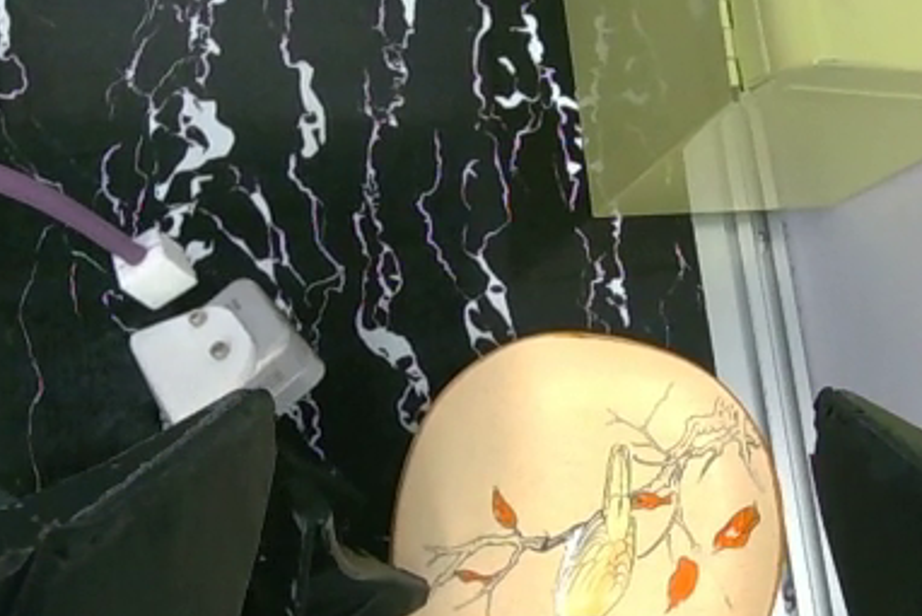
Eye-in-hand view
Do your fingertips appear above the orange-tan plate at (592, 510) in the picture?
yes
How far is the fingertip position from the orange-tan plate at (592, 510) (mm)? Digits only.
342
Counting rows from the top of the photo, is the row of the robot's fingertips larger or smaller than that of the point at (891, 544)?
smaller
